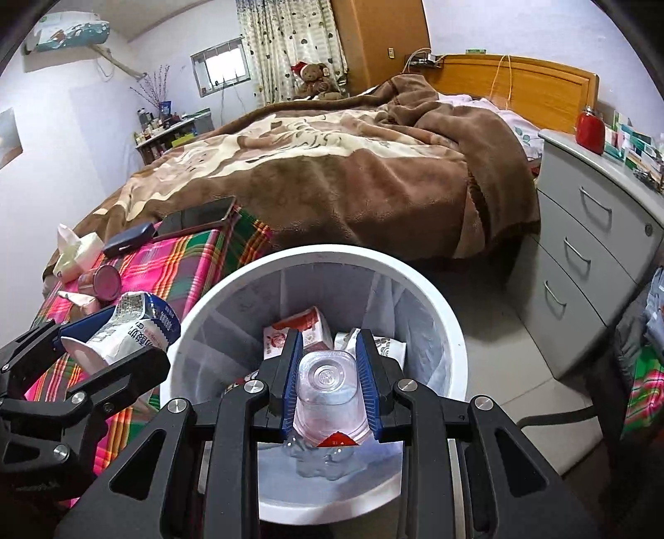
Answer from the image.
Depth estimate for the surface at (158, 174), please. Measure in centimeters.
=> 96.1
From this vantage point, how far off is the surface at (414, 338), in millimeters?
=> 226
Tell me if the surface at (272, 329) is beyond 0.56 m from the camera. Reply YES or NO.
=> NO
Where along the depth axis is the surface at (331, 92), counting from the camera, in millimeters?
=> 1955
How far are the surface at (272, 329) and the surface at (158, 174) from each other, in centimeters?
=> 113.8
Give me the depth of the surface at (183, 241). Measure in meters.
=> 0.341
